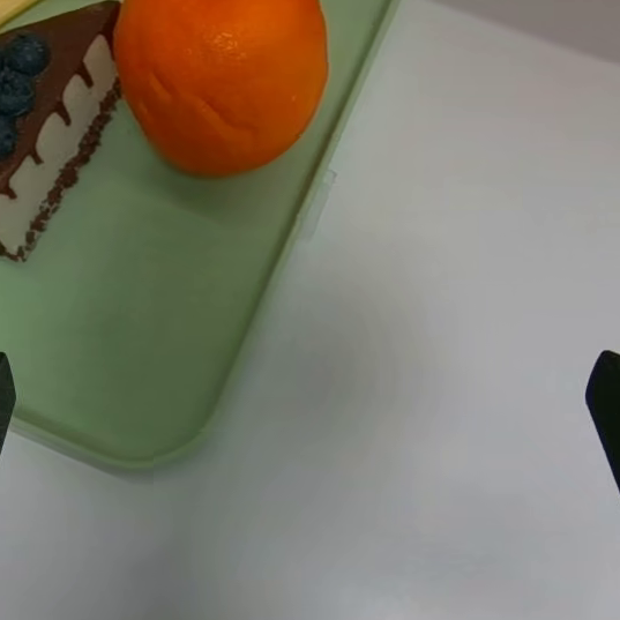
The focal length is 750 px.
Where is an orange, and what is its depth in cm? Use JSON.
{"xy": [219, 47], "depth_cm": 22.8}
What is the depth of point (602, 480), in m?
0.274
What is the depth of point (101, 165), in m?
0.300
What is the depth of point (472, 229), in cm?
29.1
